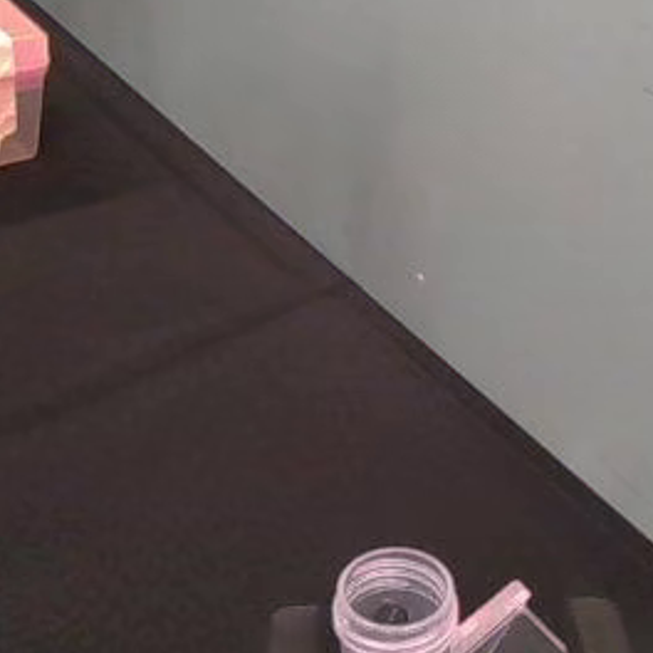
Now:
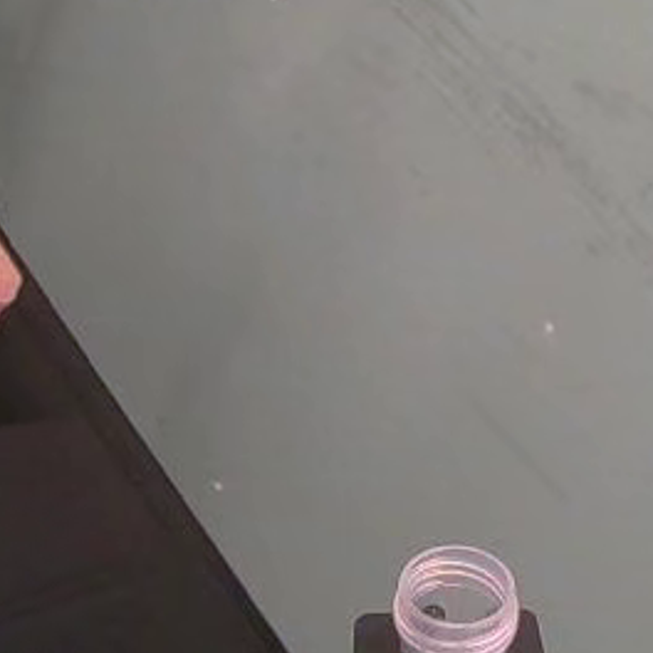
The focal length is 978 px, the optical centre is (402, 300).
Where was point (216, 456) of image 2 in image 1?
[408, 242]
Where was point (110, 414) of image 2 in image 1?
[208, 172]
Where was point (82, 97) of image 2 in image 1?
out of view
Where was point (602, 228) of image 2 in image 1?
out of view
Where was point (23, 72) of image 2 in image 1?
out of view
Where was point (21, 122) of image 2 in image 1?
out of view
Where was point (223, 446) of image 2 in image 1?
[412, 230]
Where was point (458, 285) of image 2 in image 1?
out of view
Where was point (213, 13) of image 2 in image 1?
out of view
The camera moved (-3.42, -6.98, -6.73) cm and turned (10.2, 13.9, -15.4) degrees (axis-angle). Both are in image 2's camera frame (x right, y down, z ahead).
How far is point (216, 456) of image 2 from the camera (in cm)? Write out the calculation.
Same point in image 1: (408, 242)
Lens distortion: small
Without the rotation = (408, 242) rotated by (-10.2, -13.9, 15.4) degrees = (160, 387)
Shift in y = 387 - 456 = -69 px
Pixels from centre = 387 - 300 = 87 px
Depth = (focal length × move down - pixels from centre × move ahead) / shift = (978 × (-6.98) - 87 × (-6.73)) / (-69) = (-6826.44 - (-585.51)) / (-69) = -6240.93 / (-69) = 90.4 cm
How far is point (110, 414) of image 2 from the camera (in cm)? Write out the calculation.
Same point in image 1: (208, 172)
Lens distortion: small
Without the rotation = (208, 172) rotated by (-10.2, -13.9, 15.4) degrees = (-28, 259)
Shift in y = 259 - 414 = -155 px
Pixels from centre = 259 - 300 = -41 px
Depth = (focal length × move down - pixels from centre × move ahead) / shift = (978 × (-6.98) - (-41) × (-6.73)) / (-155) = (-6826.44 - 275.93) / (-155) = -7102.37 / (-155) = 45.8 cm
